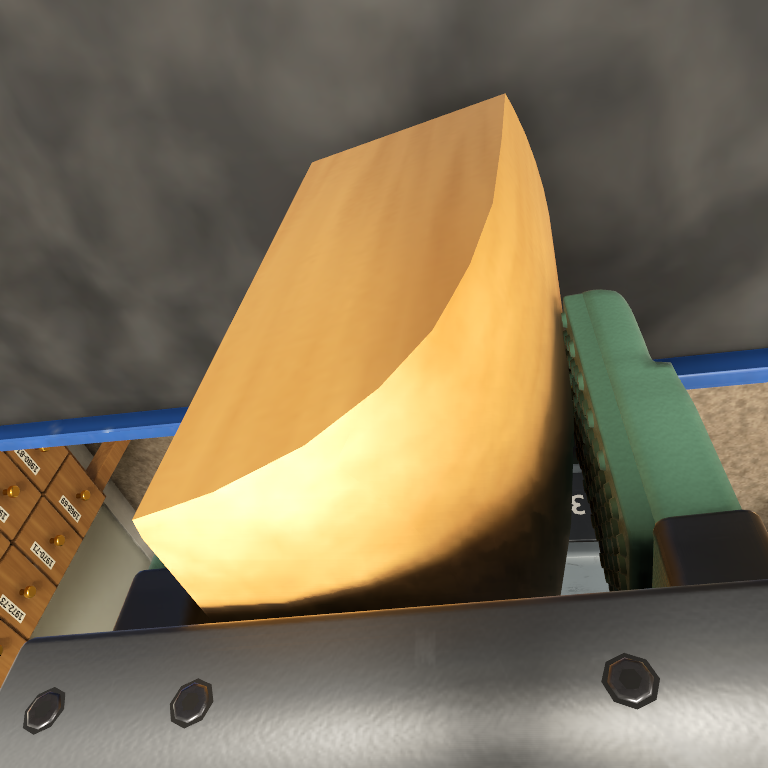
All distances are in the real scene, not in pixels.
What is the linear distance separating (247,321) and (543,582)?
5.9 cm

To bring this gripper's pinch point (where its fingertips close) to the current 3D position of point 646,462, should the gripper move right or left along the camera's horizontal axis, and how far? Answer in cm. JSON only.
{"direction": "right", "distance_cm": 2.2}

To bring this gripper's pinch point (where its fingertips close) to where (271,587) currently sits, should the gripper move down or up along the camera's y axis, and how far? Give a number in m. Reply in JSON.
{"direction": "down", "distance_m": 0.021}

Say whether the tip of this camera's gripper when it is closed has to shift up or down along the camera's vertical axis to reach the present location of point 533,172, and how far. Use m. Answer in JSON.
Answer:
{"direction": "up", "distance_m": 0.048}

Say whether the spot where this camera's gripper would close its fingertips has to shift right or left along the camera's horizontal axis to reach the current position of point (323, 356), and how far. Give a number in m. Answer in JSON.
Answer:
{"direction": "left", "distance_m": 0.019}

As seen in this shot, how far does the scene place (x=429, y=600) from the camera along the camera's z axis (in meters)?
0.08

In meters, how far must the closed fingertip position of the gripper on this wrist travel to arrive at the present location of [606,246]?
0.12

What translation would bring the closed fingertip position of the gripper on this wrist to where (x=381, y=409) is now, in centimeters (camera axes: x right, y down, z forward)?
(-1.2, 0.1, -6.2)

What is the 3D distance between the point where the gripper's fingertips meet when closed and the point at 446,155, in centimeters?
4.7

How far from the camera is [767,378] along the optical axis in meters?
0.24

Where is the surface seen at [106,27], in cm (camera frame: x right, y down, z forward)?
(-8.4, -10.8, 19.2)

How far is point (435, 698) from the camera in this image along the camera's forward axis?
0.06 meters

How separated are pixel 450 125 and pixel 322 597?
0.347 feet

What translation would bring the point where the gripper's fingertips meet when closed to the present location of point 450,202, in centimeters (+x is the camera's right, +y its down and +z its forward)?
(-0.1, -3.1, -2.8)

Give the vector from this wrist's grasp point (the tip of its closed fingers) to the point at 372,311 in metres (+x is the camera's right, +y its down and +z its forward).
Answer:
(-0.013, -0.011, -0.048)

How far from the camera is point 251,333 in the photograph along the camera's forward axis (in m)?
0.09

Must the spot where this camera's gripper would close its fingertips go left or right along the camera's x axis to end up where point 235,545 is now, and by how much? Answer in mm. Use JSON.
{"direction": "left", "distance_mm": 28}

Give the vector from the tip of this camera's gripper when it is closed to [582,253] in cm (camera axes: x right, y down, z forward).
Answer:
(5.9, -4.8, 9.4)

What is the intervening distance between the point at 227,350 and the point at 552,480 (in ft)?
0.17

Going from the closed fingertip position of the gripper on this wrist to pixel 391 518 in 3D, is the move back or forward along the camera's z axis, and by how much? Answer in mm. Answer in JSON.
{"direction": "back", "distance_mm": 60}
